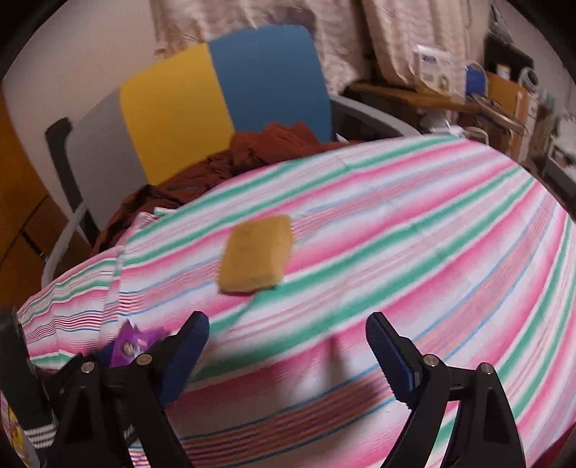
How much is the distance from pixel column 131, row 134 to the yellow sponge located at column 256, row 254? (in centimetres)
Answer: I'd say 79.9 centimeters.
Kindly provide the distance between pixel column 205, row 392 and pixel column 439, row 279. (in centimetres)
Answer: Around 22.7 centimeters.
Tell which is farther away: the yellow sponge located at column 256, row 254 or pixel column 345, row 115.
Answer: Pixel column 345, row 115 is the more distant one.
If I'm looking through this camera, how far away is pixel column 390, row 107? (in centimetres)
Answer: It's about 63.3 centimeters away.
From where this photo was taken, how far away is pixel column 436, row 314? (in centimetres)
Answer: I'd estimate 15.1 centimeters.
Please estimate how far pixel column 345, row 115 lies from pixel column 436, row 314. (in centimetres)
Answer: It comes to 84.2 centimeters.
